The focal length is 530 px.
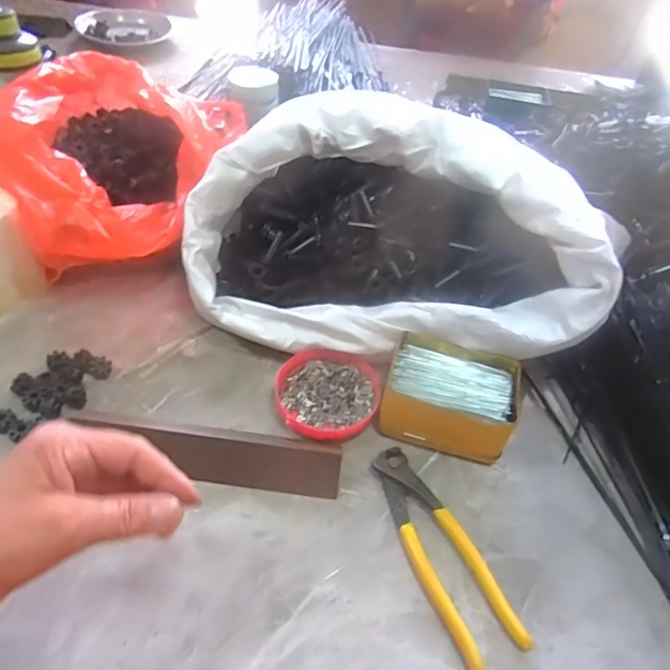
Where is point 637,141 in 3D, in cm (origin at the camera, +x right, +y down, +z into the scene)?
(37.6, -24.1, 66.6)

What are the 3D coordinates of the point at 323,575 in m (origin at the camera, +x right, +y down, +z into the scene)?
(-0.008, 0.172, 0.383)

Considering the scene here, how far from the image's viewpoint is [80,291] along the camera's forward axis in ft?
1.85

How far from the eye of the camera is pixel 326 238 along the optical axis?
0.56m

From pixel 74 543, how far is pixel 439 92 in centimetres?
99.7

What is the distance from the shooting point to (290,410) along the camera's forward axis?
18.27 inches

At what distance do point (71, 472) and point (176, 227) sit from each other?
32.0 centimetres

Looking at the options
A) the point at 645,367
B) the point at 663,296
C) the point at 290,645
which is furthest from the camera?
the point at 663,296

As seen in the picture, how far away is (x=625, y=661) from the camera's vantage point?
363mm

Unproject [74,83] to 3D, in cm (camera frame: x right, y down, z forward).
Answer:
(-29.6, -28.5, 60.5)

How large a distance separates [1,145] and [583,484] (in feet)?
1.98

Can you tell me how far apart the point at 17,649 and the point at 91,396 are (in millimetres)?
196

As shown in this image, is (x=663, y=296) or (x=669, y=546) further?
(x=663, y=296)

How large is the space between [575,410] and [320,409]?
244mm

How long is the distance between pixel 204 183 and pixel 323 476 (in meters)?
0.30

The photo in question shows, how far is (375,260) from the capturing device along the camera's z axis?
1.718 feet

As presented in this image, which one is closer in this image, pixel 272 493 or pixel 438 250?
pixel 272 493

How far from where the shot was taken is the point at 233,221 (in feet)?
2.06

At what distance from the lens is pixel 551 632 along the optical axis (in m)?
0.37

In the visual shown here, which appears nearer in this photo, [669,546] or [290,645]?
[290,645]

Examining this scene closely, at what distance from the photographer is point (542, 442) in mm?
478

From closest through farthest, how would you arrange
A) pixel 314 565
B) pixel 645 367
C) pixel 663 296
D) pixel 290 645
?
pixel 290 645 → pixel 314 565 → pixel 645 367 → pixel 663 296

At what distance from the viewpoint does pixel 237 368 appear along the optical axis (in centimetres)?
51.0
